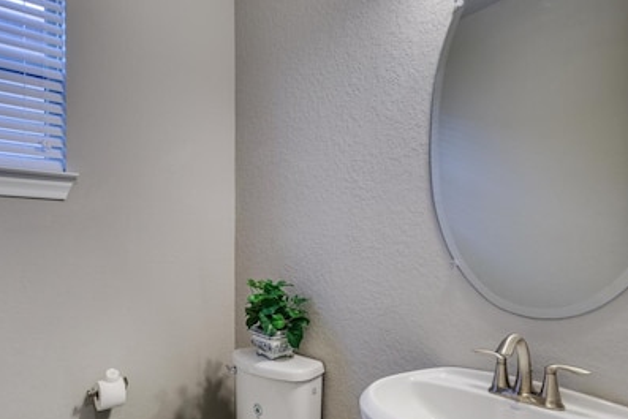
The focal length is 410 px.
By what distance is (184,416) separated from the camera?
1.66 meters

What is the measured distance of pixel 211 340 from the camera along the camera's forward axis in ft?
5.84

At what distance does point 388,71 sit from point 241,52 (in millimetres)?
868

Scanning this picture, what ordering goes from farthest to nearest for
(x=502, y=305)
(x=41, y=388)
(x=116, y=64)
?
(x=116, y=64)
(x=41, y=388)
(x=502, y=305)

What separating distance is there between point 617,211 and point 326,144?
2.80 ft

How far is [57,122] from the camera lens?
1.41 m

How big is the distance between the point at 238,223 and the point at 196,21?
0.94 metres

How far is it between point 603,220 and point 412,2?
804 millimetres

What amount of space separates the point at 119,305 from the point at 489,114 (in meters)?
1.43

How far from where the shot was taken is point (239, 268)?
6.13 feet

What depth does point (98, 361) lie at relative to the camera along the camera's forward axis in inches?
56.4

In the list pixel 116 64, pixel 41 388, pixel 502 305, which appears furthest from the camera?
pixel 116 64

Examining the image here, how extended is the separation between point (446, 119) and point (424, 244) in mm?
355

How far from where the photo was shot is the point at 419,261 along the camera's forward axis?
125cm

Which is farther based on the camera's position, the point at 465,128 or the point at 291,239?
the point at 291,239

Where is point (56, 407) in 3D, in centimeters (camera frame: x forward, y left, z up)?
(132, 96, -74)

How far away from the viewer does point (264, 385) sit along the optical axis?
140 cm

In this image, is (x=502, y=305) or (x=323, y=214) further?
(x=323, y=214)

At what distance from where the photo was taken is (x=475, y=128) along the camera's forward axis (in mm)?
1209

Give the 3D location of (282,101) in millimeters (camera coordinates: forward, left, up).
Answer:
(1734, 146, 437)

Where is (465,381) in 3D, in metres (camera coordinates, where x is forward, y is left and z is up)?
(1.08, -0.38, -0.44)

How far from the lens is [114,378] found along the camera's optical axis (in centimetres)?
140
